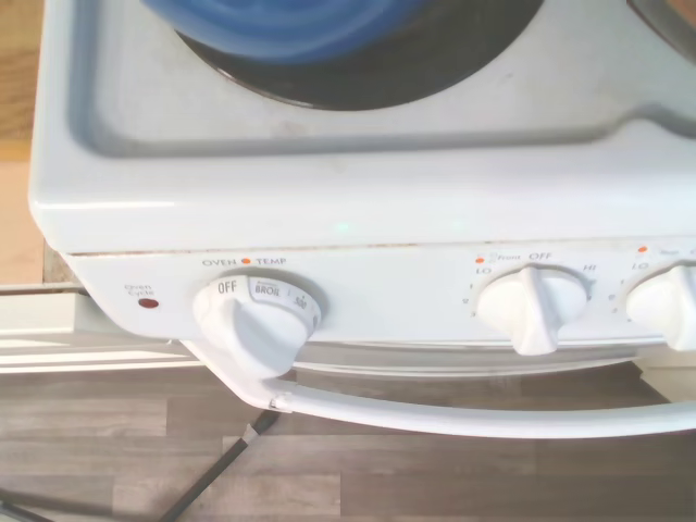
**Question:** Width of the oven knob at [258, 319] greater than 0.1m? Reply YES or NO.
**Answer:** NO.

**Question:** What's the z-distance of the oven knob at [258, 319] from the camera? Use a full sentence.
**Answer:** The distance from the camera to the oven knob at [258, 319] is 11.5in.

